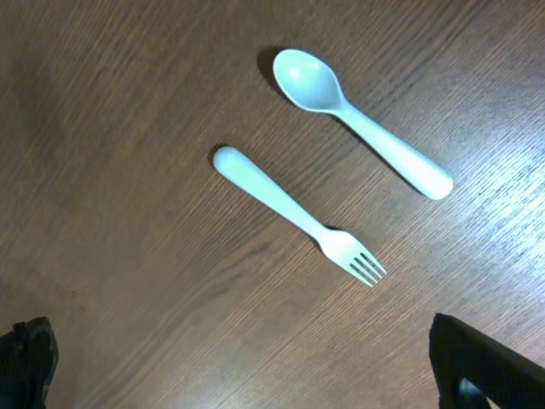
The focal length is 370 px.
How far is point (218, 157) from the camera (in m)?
0.283
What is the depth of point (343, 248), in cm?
29.2
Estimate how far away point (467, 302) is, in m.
0.302
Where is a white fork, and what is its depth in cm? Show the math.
Position in the image: (341, 245)
Opposite edges: (215, 154), (380, 276)
Size in pixels = √((380 - 215)² + (276 - 154)²) = 205 px
Real size ≈ 16.7 cm
Depth = focal length × real size / size in pixels = 370 × 16.7 / 205 = 30.1 cm
